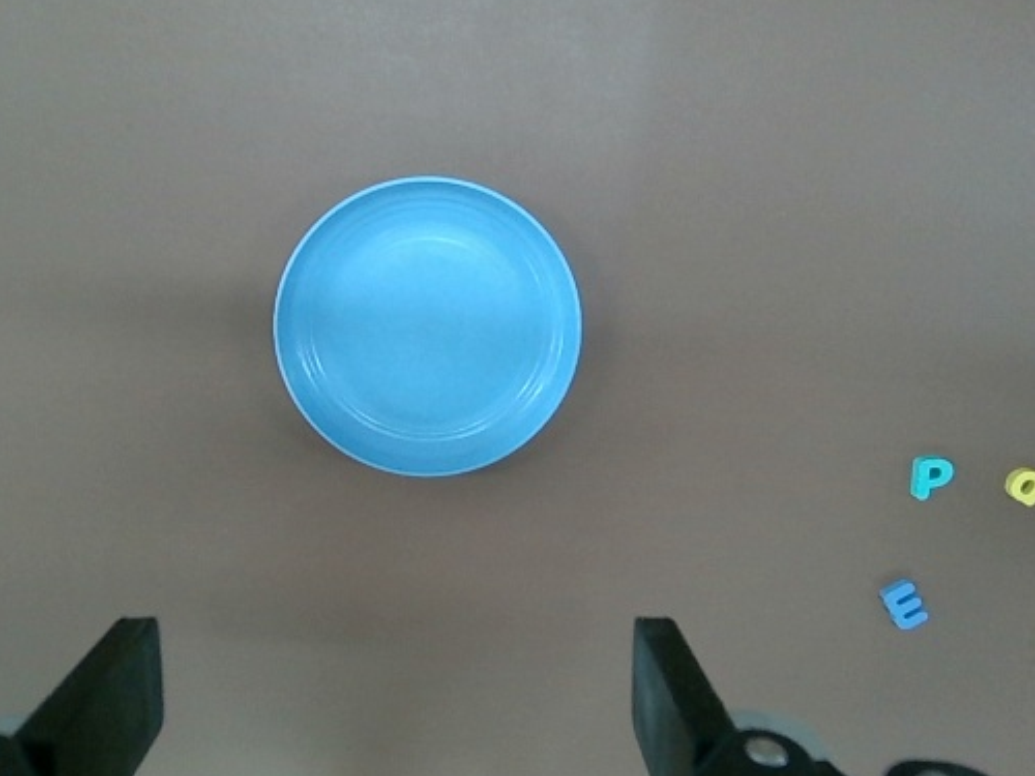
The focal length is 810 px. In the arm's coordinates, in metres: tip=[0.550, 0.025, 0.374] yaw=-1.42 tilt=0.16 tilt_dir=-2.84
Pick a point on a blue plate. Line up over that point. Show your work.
Blue plate: at (425, 327)
Going straight down, the gripper lands at: (419, 286)
Offset right in the picture ≈ 0.004 m
Offset up in the picture ≈ -0.028 m
Picture right, in the arm's axes = (cos(yaw), sin(yaw)) = (cos(-1.42), sin(-1.42)) = (0.150, -0.989)
Picture up, in the arm's axes = (-sin(yaw), cos(yaw)) = (0.989, 0.150)
Move = offset right * picture right + offset up * picture up = 0.004 * (0.150, -0.989) + (-0.028) * (0.989, 0.150) = (-0.027, -0.008) m
Target = tip + move = (0.550, 0.025) + (-0.027, -0.008) = (0.523, 0.017) m
Length of the move = sqrt((-0.027)^2 + (-0.008)^2) = 0.028 m
Lined up before the move (within 0.02 m)? 0.028 >= 0.02, so no
